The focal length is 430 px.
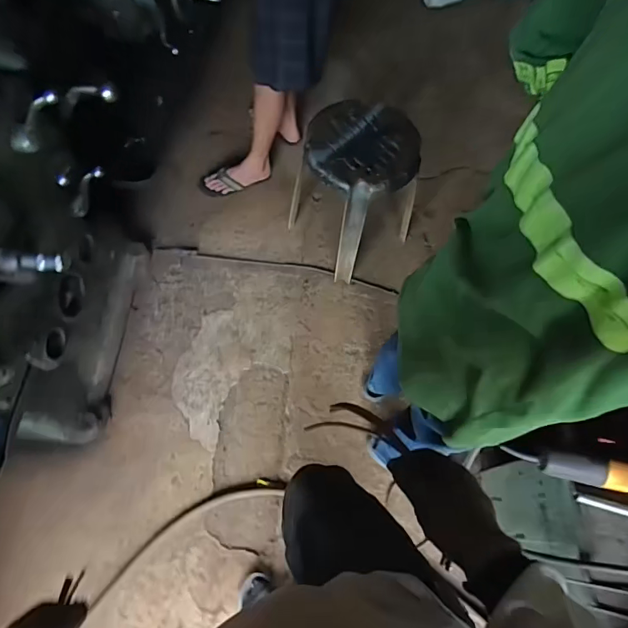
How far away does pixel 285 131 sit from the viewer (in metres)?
1.668

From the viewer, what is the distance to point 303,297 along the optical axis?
4.852 ft

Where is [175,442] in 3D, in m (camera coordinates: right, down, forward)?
(-0.412, 0.381, 1.292)

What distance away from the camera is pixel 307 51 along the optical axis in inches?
45.02

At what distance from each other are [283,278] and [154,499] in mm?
789

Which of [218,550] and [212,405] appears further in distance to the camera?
[212,405]

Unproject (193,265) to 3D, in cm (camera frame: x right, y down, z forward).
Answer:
(-41.8, -16.7, 150.8)

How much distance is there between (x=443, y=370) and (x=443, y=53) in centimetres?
149.2

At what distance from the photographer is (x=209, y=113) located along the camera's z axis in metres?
1.564

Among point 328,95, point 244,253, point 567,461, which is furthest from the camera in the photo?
point 328,95

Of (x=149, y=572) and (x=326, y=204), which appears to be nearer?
(x=149, y=572)

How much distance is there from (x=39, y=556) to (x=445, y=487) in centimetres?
117.2

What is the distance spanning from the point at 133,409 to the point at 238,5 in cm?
131.8

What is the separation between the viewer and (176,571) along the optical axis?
1158mm

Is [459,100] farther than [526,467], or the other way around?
[459,100]

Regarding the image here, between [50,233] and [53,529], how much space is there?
2.612ft

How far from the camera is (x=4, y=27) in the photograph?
35.09 inches

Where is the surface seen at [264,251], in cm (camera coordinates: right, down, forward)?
(-17.7, -22.3, 154.9)

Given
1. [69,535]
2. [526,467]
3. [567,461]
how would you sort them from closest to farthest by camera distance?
[567,461] < [526,467] < [69,535]

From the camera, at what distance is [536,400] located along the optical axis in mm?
507

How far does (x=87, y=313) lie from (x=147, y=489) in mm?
541

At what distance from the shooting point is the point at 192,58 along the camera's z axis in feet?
4.796

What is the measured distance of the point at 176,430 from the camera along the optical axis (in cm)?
130.2
